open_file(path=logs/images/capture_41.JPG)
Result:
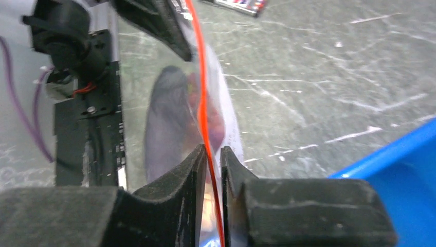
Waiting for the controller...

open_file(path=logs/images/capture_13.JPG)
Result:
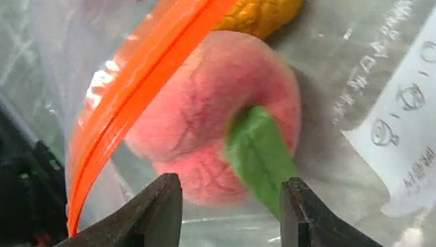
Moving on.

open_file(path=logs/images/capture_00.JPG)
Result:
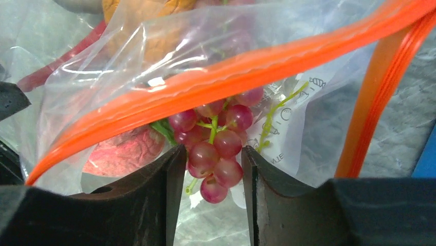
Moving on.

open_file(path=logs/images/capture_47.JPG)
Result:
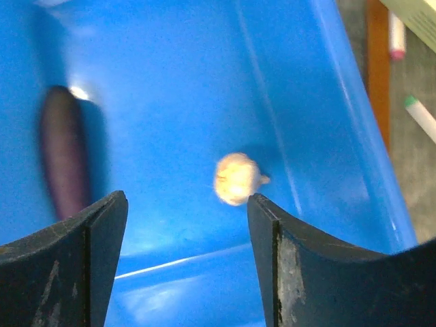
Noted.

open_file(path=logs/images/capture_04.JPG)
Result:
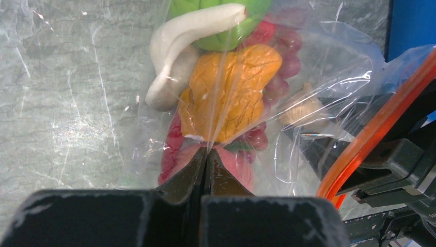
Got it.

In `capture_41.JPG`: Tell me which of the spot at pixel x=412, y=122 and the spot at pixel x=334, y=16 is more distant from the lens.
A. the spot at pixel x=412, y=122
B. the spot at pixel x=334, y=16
B

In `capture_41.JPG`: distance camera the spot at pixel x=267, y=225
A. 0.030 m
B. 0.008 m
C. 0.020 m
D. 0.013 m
A

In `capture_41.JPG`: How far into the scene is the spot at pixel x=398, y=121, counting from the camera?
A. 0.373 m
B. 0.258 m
A

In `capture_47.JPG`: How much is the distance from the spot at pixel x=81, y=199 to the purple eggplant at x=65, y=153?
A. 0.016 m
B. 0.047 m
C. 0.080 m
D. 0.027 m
B

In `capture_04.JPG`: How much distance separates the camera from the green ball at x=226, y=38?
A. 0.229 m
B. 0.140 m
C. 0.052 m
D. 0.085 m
B

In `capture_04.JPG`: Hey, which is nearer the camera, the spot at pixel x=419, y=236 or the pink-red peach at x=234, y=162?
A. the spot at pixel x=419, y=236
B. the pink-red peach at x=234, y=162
B

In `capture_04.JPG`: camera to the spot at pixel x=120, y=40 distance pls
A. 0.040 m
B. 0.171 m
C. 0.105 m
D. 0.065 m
B

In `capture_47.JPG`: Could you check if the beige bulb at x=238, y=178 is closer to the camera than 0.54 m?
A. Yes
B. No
A

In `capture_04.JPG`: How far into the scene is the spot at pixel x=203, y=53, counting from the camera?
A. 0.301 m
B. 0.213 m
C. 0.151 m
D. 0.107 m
C

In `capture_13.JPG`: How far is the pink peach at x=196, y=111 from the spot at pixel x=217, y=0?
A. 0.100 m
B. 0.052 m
B

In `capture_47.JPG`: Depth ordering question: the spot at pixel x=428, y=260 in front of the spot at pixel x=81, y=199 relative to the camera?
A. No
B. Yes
B

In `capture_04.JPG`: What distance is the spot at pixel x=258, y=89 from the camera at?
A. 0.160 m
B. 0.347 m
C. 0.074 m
A

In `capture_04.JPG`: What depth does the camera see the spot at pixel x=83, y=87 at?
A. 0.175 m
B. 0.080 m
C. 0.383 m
A

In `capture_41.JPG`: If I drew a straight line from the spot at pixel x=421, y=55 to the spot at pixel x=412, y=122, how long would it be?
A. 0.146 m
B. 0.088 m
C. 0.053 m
A

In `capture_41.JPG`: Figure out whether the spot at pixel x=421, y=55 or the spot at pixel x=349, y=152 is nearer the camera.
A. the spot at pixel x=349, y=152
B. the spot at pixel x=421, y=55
A

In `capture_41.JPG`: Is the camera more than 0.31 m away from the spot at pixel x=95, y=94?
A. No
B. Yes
B

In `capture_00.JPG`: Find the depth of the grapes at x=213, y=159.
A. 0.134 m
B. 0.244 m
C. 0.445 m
A

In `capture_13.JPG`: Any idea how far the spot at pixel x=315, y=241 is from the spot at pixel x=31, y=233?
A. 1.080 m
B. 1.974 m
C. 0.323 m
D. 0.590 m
C

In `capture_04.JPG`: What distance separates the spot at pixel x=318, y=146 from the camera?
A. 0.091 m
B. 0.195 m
B

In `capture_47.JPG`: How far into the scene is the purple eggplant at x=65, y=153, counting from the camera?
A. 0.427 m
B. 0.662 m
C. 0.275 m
C

